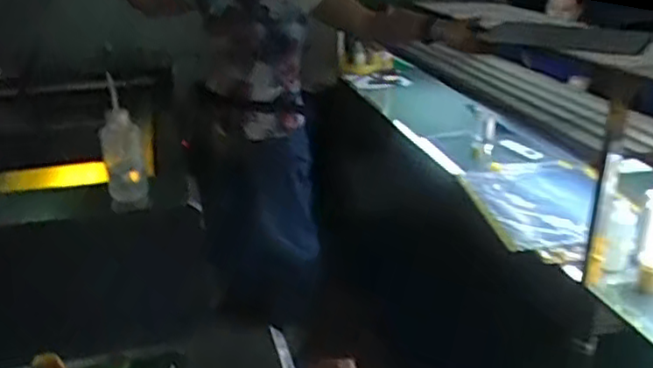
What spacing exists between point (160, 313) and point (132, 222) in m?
0.23

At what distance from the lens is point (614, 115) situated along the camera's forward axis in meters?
1.56

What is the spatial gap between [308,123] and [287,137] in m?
0.10

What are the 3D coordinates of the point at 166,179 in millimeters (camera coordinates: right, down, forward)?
(-316, -10, 1263)

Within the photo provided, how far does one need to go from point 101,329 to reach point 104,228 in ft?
0.85

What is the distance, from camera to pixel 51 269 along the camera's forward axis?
1.37 metres

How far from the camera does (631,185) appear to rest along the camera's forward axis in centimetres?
149.3

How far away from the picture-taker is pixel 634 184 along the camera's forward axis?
58.69 inches

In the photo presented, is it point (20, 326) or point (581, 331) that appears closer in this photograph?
point (20, 326)

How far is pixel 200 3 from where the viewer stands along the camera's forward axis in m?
1.97

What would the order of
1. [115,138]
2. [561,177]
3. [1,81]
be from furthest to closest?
[1,81] → [561,177] → [115,138]

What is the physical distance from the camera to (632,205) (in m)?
1.60

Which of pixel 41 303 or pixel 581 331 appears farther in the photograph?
pixel 581 331

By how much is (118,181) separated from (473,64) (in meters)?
1.20

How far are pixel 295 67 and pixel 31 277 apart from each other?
90.6cm

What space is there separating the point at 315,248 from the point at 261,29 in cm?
78.1

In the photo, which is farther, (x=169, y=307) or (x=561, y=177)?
(x=561, y=177)

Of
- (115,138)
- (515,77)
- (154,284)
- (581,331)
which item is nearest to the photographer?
(115,138)

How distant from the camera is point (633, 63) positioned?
1.33 m

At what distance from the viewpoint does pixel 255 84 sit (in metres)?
1.95

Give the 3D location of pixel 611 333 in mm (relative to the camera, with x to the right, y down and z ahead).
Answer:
(697, 365, 1561)

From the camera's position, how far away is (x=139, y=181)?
1235mm

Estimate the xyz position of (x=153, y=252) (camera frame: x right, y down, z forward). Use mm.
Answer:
(-353, 140, 1301)
